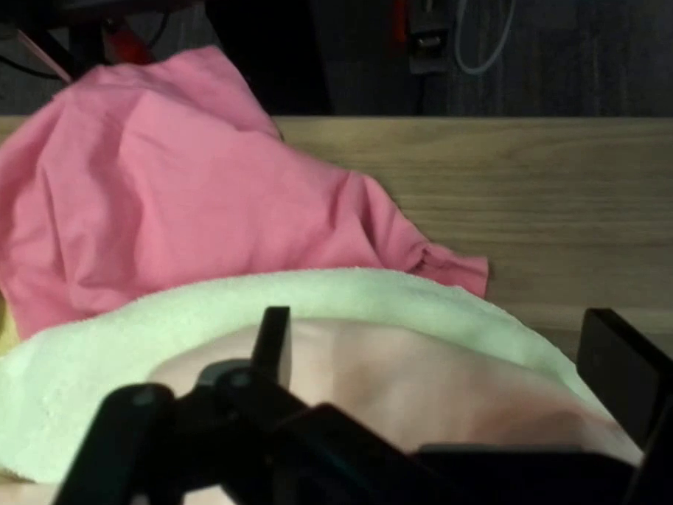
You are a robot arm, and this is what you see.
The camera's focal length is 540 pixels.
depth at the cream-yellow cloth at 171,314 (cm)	24.2
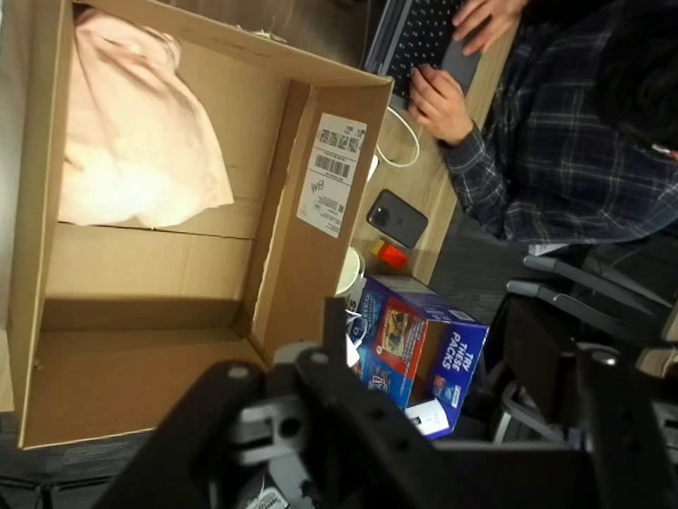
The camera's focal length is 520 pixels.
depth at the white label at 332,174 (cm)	71.6
